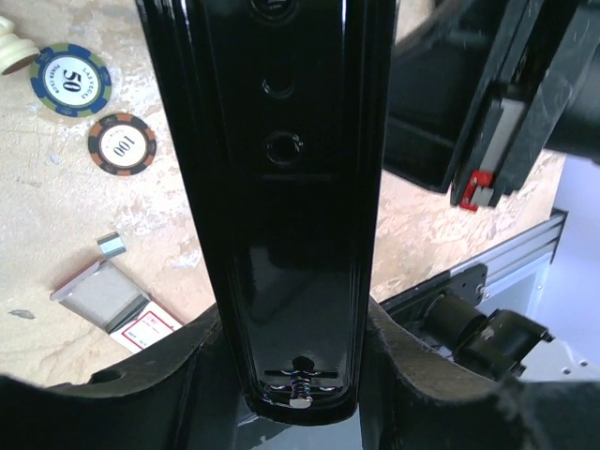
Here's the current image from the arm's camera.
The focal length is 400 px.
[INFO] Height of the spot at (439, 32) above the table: 17.0 centimeters
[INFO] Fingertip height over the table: 17.7 centimeters
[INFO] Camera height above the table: 28.2 centimeters
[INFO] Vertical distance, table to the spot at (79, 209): 0.0 centimeters
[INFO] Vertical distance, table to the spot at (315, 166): 22.2 centimeters
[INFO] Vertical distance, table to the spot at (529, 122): 20.4 centimeters
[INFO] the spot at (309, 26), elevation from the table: 22.5 centimeters
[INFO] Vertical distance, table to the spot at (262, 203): 21.5 centimeters
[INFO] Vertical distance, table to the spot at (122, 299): 0.0 centimeters
